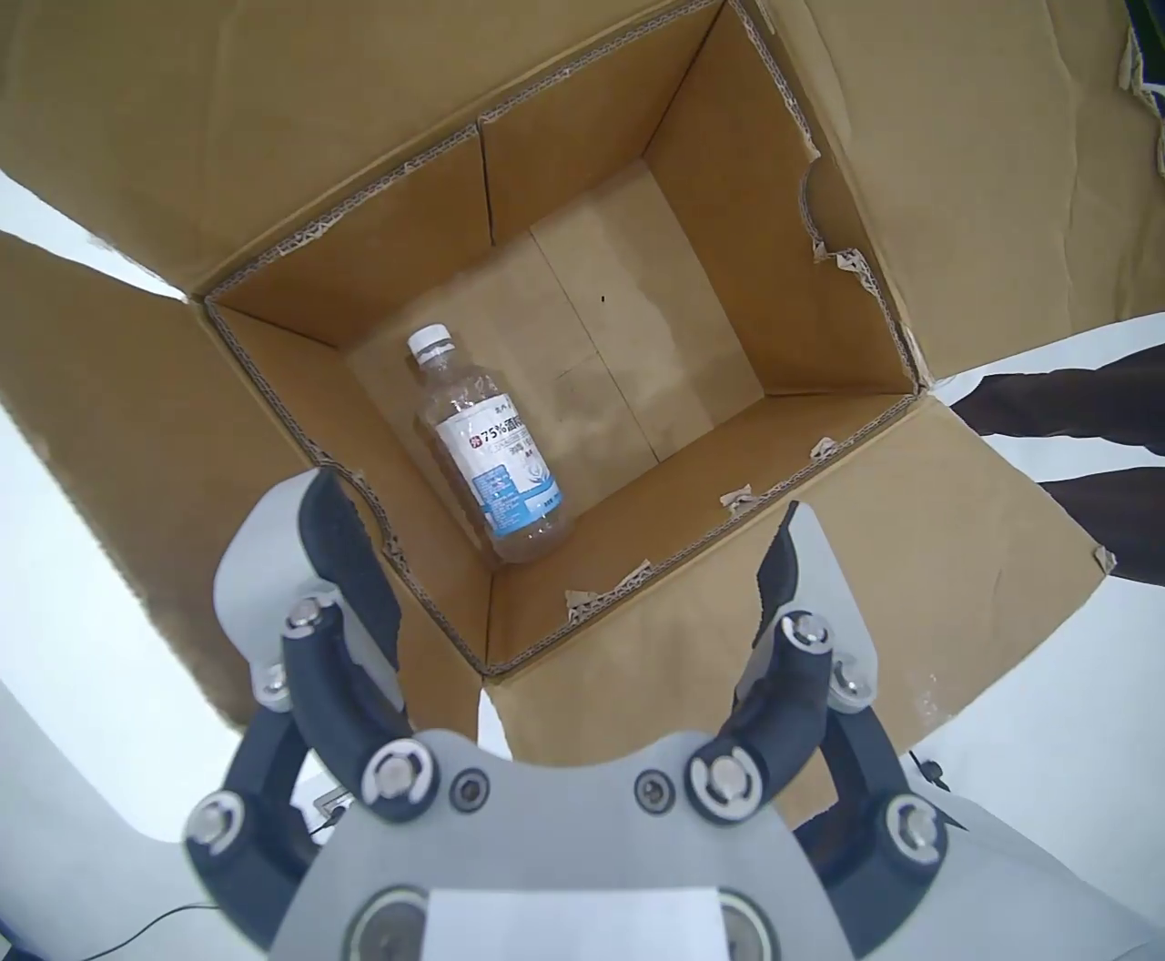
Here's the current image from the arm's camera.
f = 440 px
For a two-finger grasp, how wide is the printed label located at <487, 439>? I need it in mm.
56mm
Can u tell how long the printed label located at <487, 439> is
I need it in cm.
9.0cm
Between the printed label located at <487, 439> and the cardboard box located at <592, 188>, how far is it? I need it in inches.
8.7in
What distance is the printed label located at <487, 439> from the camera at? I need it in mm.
299mm
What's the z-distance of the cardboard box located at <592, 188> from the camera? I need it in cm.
34.0cm
